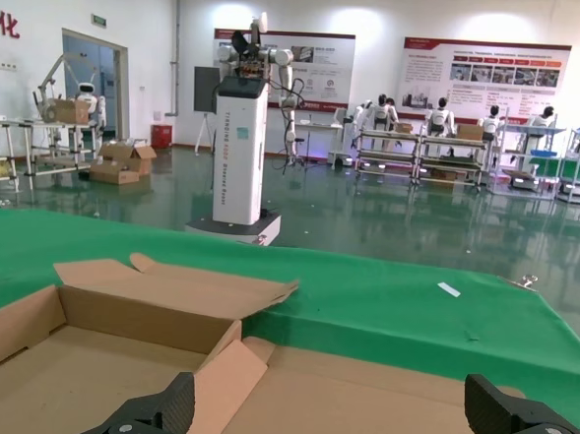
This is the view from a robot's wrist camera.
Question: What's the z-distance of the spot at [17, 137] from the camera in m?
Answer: The depth of the spot at [17, 137] is 4.599 meters.

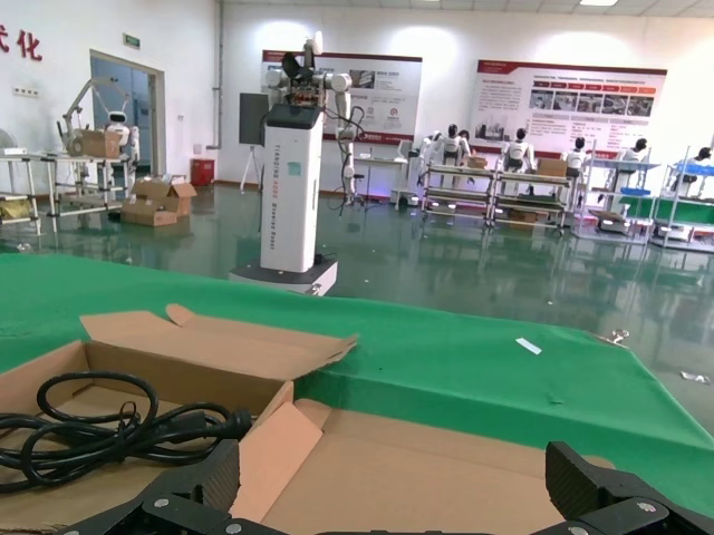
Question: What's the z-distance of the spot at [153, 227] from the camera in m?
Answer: The depth of the spot at [153, 227] is 4.521 meters.

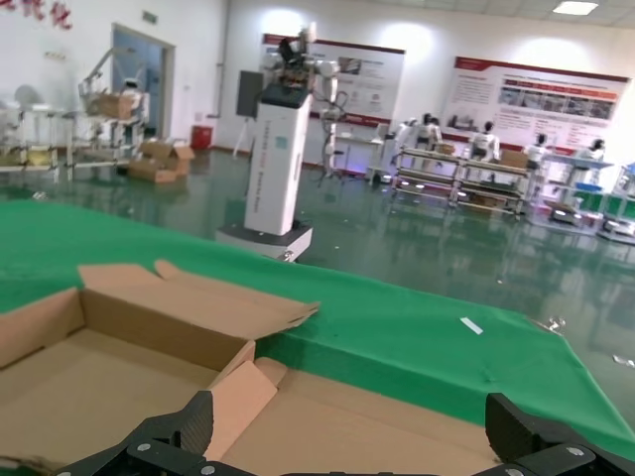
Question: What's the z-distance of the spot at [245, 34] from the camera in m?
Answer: The depth of the spot at [245, 34] is 6.553 meters.

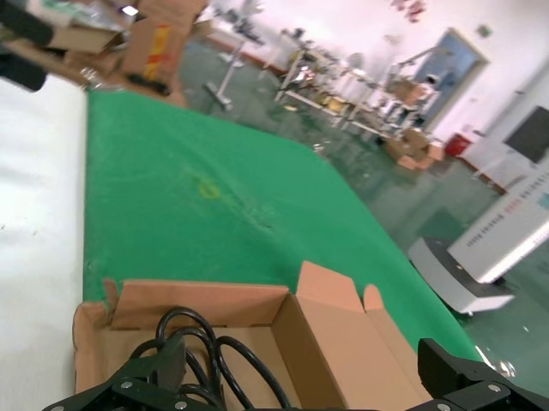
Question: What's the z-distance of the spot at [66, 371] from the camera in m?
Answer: The depth of the spot at [66, 371] is 0.258 meters.

